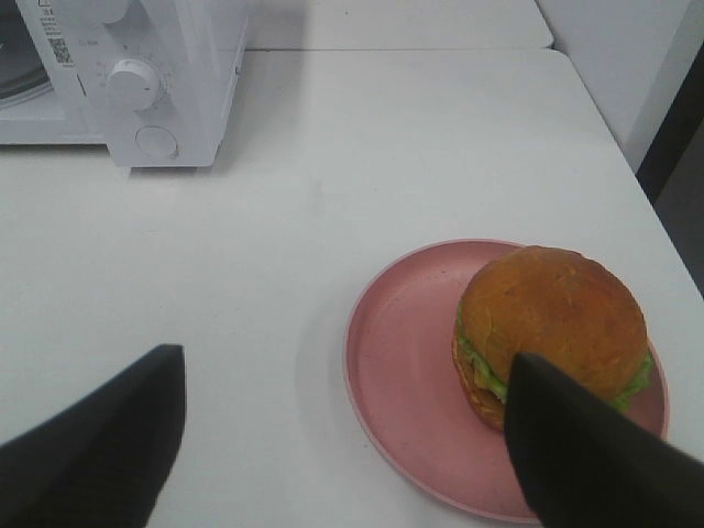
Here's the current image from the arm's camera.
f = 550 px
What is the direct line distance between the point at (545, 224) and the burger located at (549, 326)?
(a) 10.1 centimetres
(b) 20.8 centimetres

(b) 20.8 centimetres

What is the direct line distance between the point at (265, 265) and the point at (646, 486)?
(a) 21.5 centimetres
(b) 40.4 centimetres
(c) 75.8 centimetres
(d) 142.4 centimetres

(b) 40.4 centimetres

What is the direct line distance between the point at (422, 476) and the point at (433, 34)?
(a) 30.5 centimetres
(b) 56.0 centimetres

(b) 56.0 centimetres

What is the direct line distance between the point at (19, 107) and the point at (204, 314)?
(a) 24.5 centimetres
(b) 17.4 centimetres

(a) 24.5 centimetres

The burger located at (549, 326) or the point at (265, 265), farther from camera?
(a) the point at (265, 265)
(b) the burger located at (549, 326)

(a) the point at (265, 265)

